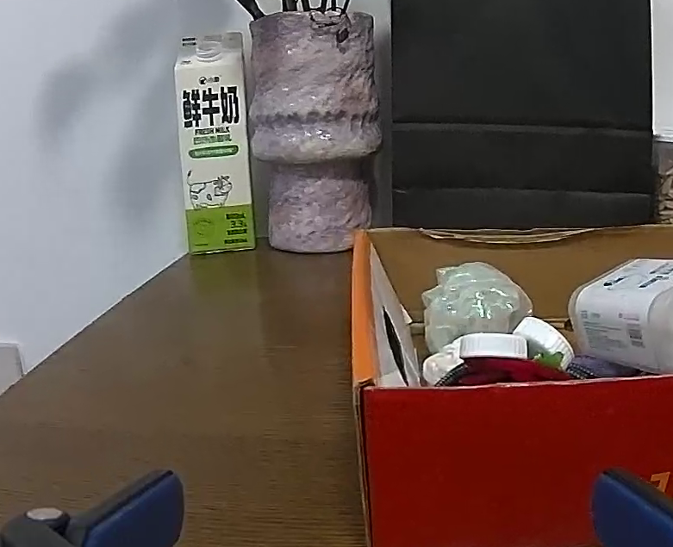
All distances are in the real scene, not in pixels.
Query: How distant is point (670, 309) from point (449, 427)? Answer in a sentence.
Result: The direct distance between point (449, 427) and point (670, 309) works out to 5.6 in.
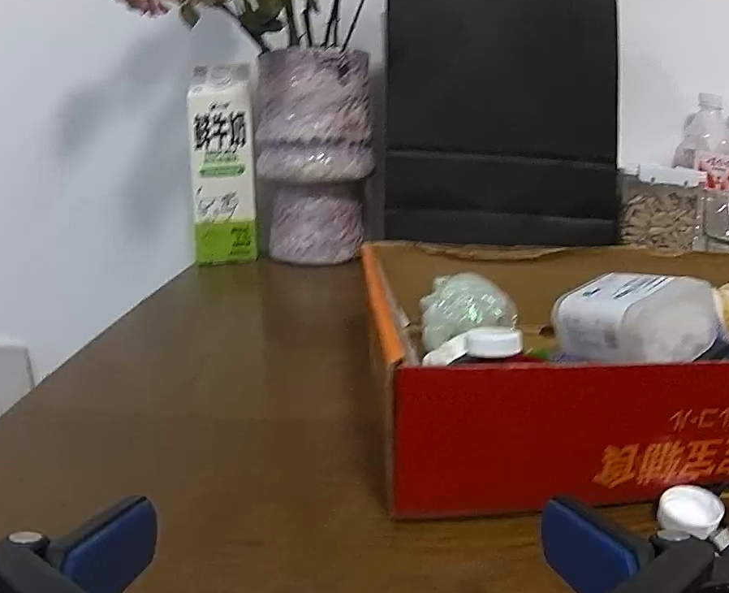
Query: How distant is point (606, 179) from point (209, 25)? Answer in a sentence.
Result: The direct distance between point (209, 25) and point (606, 179) works out to 20.8 in.
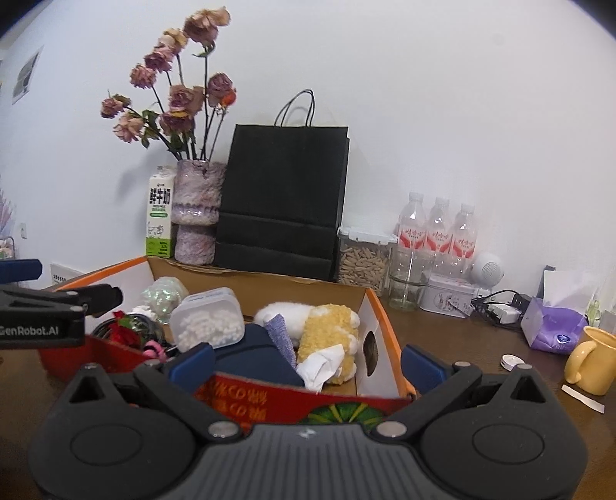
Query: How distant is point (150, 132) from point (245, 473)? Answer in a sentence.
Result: The direct distance between point (245, 473) and point (150, 132) works out to 27.9 in.
